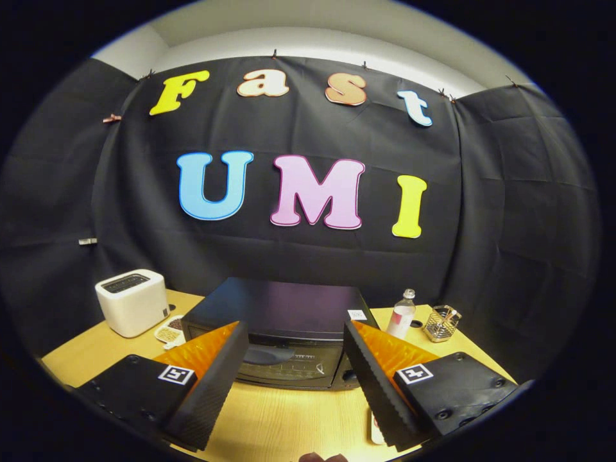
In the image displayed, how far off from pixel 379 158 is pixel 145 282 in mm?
1018

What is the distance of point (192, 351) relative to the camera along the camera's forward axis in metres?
0.082

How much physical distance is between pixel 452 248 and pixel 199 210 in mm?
1256

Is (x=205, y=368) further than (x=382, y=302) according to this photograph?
No

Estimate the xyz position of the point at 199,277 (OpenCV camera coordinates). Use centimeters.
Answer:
(-45.8, 22.4, 79.0)

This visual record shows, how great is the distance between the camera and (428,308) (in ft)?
2.214

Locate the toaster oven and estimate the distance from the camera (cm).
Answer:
(276, 308), 36.1 cm

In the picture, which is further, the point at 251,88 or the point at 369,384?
the point at 251,88

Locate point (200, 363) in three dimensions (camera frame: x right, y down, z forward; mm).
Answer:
(-51, 73, 71)

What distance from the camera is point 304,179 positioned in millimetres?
821

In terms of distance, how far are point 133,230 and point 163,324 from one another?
555 mm

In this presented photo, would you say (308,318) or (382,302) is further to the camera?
(382,302)

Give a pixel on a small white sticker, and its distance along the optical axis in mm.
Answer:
(357, 314), 348 mm

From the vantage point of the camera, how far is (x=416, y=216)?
89.9 centimetres

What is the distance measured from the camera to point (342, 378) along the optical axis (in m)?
0.275

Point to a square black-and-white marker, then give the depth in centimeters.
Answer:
(176, 375), 5.1 centimeters

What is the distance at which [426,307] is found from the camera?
69.3 cm

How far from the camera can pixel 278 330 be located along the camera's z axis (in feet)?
0.925

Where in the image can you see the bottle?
(402,316)

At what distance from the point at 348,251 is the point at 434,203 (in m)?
0.531

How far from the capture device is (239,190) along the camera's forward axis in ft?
2.594
